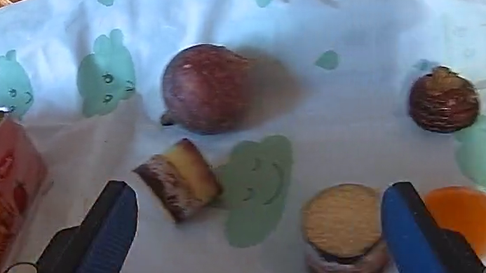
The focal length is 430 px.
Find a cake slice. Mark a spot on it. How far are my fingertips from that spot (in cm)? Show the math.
Where the fingertips would meet: at (261, 194), depth: about 12.9 cm
Cake slice: at (179, 178), depth: about 18.2 cm
Forward = object depth - fingertip depth = 18.2 - 12.9 = 5.3 cm
Right of the fingertips: about -3.5 cm
Down from the fingertips: about 0.9 cm
Total distance = sqrt(forward^2 + right^2 + down^2) = sqrt(5.3^2 + (-3.5)^2 + 0.9^2) = 6.4 cm
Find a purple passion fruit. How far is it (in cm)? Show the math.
Pixel: (207, 87)
Edge pixels: (161, 89), (252, 89)
Apparent size = 252 - 161 = 91 px
Physical size: about 4.9 cm
Distance = focal length * physical size / apparent size = 430 * 4.9 / 91 = 23.2 cm
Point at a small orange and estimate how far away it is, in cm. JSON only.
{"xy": [463, 213], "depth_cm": 13.5}
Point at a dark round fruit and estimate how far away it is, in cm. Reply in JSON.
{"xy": [443, 98], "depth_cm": 20.0}
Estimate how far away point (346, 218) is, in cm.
14.8
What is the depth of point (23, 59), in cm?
29.1
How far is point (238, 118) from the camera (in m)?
0.23
